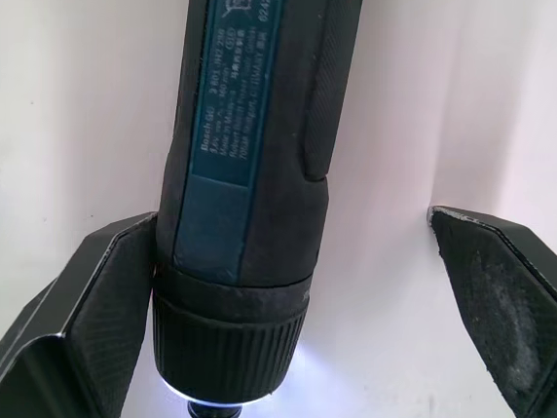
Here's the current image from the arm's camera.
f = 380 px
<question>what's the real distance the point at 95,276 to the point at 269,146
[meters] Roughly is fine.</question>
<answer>0.04 m.</answer>
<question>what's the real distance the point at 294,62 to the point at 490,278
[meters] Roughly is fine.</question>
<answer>0.06 m.</answer>
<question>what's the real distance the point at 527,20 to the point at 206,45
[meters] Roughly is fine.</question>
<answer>0.08 m.</answer>
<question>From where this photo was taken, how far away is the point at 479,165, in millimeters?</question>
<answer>105 mm.</answer>
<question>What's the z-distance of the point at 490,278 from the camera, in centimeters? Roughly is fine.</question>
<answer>8 cm.</answer>
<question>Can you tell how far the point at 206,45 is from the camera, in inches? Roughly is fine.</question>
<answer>3 in.</answer>
